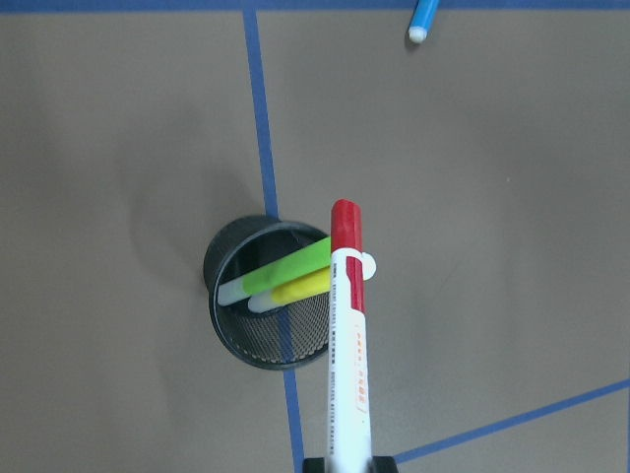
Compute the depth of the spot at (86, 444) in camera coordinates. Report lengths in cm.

34.1

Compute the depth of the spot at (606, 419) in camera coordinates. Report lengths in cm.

51.4

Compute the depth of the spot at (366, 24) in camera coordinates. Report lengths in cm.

36.5

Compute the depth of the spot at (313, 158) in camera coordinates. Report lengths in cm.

36.7

